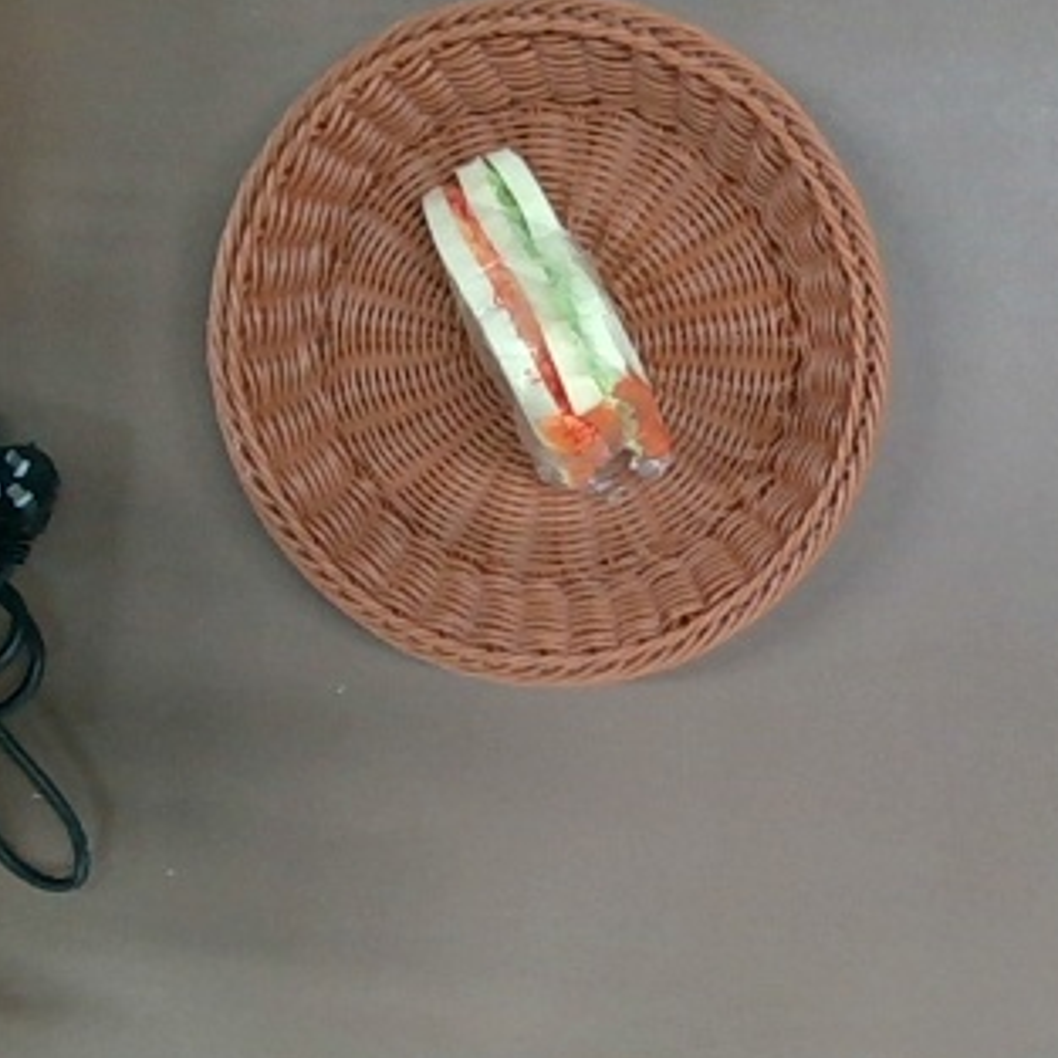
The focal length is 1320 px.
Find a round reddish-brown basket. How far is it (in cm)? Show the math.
Position in the image: (701, 190)
Endpoints: (211, 338), (887, 338)
Span in pixels = 887 - 211 = 676 px
Actual span: about 28.9 cm
Depth = focal length * actual span / span in pixels = 1320 * 28.9 / 676 = 56.4 cm
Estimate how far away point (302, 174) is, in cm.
55.4
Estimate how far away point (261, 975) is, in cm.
69.1
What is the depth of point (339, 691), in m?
0.65
